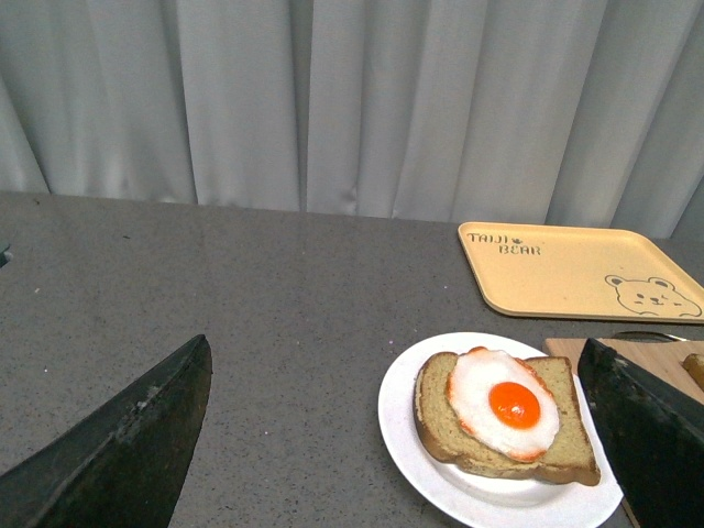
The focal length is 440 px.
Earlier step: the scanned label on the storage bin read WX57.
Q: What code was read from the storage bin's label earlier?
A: The code read from the label was WX57.
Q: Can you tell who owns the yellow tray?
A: No, the photo doesn't show who owns the yellow tray.
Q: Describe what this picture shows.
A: A dark gray tabletop in front of a pale gray curtain holds a white plate with a fried egg on a slice of bread, a yellow tray with a bear drawing, and part of a wooden board, with two dark gripper fingers at the lower edges.
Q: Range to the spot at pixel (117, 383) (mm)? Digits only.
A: 413
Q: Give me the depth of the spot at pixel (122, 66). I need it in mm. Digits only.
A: 611
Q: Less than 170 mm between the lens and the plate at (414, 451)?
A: Nope
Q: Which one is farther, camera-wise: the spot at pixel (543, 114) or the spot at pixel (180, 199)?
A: spot at pixel (180, 199)
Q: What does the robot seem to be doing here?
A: It seems to be handling or arranging breakfast items on a table, though the exact task isn't certain.
